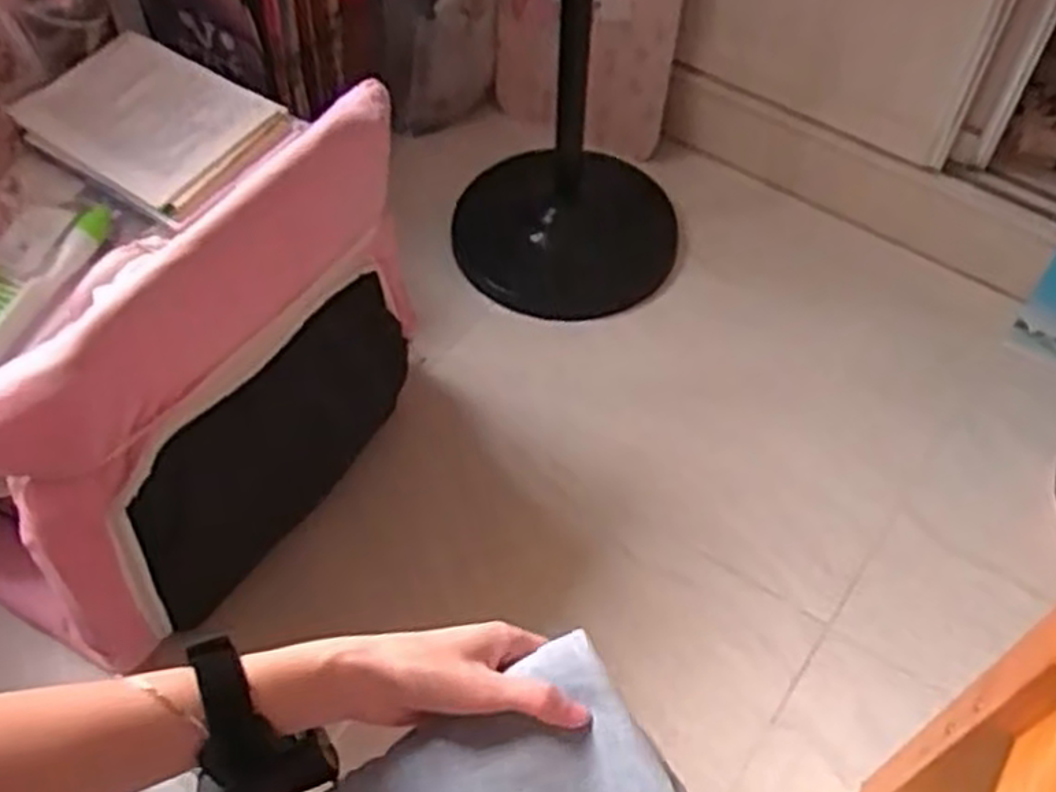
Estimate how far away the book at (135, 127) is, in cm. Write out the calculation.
Edges: (12, 107), (294, 127)
Actual span ≈ 32.9 cm
Span in pixels = √((294 - 12)² + (127 - 107)²) = 283 px
Focal length ≈ 980 px
Depth = focal length · actual span / span in pixels = 980 · 32.9 / 283 = 113.9 cm
